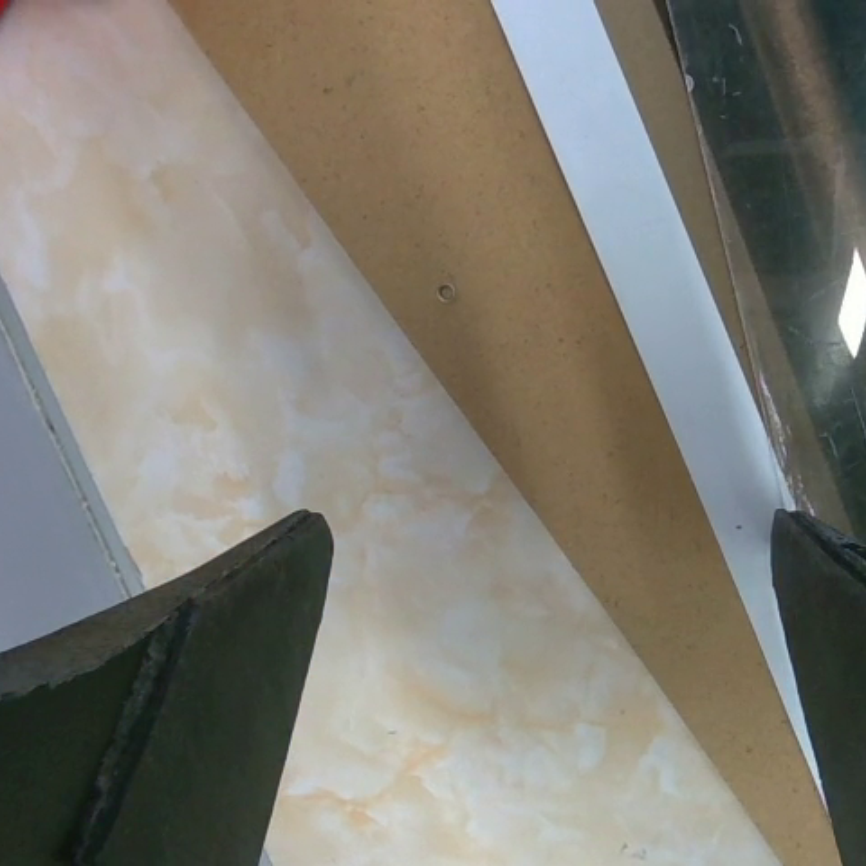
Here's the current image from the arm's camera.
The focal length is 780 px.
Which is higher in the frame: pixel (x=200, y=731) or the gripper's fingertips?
The gripper's fingertips.
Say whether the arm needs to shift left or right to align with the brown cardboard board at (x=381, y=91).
Left.
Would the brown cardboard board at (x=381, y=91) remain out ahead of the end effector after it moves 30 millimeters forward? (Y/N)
Y.
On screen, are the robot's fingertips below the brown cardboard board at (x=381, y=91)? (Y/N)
Y.
